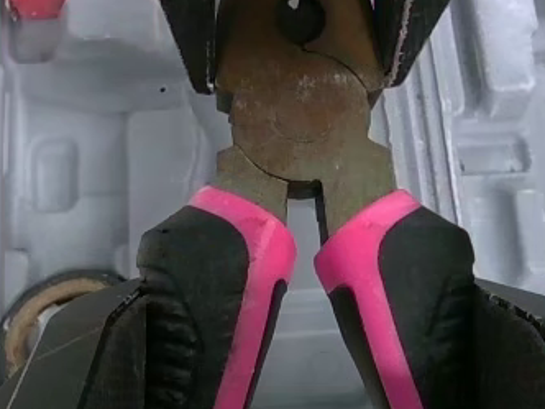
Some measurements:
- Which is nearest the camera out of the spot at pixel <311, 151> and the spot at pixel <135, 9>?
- The spot at pixel <311, 151>
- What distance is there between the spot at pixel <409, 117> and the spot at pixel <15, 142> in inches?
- 4.5 inches
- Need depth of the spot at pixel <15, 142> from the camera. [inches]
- 7.3 inches
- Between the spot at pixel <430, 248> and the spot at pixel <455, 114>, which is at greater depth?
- The spot at pixel <455, 114>
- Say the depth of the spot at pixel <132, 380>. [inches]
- 3.3 inches
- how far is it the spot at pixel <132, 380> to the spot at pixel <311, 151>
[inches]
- 1.8 inches
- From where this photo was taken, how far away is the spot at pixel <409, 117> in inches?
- 7.5 inches
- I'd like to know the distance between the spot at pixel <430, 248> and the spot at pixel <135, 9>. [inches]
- 5.3 inches
